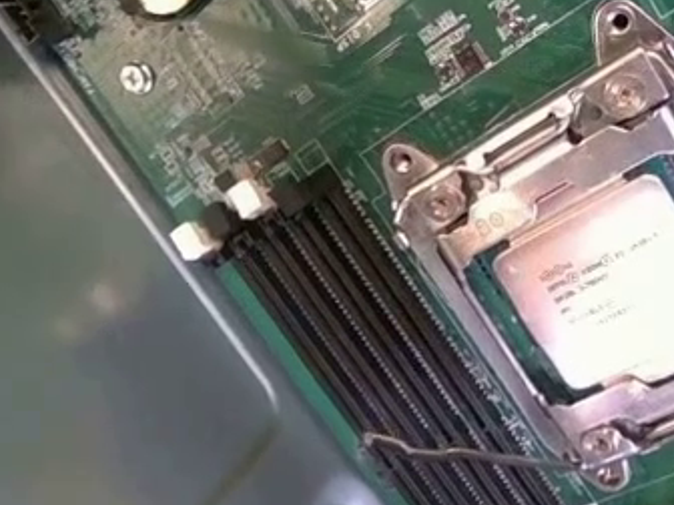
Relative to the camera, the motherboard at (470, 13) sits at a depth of 0.167 m.
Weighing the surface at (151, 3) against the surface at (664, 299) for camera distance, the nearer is the surface at (664, 299).
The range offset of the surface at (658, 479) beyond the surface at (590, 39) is 0.029 m.
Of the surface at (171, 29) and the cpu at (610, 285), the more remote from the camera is the surface at (171, 29).
